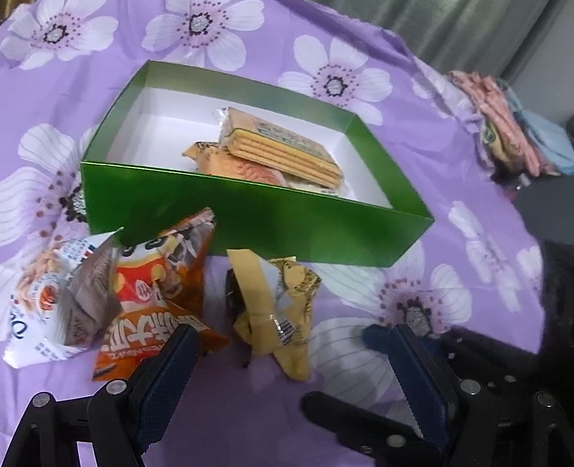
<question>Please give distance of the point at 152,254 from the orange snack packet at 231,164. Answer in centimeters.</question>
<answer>around 9.6 cm</answer>
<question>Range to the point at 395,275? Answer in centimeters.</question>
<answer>around 27.2 cm</answer>
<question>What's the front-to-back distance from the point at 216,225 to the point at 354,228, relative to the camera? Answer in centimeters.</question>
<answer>around 3.3 cm</answer>
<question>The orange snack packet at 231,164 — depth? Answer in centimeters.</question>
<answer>around 20.3 cm</answer>
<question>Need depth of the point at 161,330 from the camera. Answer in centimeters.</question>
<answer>around 11.2 cm</answer>
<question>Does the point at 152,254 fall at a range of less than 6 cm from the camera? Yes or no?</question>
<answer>no</answer>
